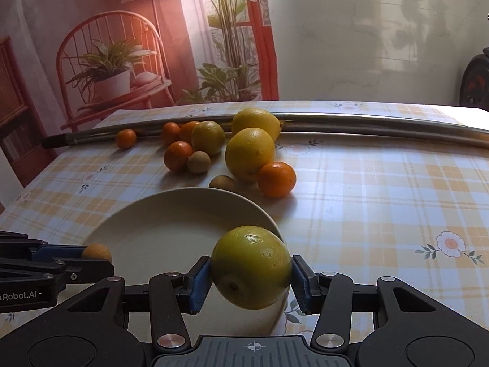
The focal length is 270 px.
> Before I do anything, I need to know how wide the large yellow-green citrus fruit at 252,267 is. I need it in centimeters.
3.9 centimetres.
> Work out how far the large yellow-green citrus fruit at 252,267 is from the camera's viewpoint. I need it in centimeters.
11.6 centimetres.
